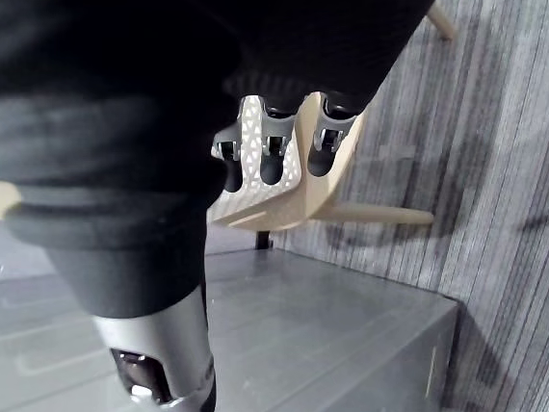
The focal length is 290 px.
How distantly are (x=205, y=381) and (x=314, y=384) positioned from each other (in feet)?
0.951

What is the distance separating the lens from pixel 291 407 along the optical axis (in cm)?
27.9

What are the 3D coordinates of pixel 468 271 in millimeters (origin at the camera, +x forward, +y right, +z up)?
(573, 374, -128)

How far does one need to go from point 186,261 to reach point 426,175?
0.660 metres

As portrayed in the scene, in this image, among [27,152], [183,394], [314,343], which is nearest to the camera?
[27,152]

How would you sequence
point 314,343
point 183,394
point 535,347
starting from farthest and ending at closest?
1. point 535,347
2. point 314,343
3. point 183,394

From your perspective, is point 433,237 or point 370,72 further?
point 433,237

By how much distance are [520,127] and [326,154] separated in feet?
1.751

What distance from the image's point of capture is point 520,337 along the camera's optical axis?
51.9 centimetres

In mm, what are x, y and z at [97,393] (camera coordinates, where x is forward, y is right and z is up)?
(269, -174, -185)

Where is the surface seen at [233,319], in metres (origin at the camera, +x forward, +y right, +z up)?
(0.430, -0.062, -0.172)

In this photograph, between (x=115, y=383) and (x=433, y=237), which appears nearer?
(x=115, y=383)

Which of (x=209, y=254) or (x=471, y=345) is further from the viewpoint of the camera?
(x=209, y=254)

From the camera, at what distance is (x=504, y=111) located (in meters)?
0.534

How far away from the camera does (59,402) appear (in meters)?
0.253

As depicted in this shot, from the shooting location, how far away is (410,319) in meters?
0.479

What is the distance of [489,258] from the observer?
1.807 feet

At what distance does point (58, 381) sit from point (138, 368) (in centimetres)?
32.2

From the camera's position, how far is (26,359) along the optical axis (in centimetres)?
30.1

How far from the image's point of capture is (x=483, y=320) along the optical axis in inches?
21.89

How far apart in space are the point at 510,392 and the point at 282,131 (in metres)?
0.679

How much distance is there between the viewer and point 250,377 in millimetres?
313

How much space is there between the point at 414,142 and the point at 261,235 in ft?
1.519
